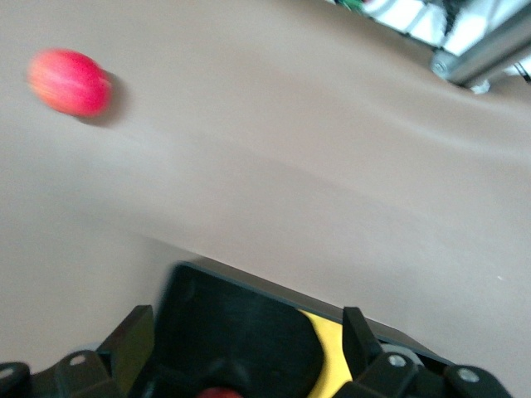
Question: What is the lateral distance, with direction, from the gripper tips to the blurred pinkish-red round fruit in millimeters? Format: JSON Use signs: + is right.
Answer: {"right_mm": -212}

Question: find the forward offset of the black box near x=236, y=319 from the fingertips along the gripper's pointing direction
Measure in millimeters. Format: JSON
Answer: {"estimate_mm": 244}

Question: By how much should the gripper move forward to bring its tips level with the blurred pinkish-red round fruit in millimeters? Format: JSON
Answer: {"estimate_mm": 208}

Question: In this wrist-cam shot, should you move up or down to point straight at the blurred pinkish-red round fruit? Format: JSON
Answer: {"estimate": "up"}

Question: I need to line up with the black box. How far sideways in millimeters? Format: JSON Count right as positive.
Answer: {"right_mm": -32}

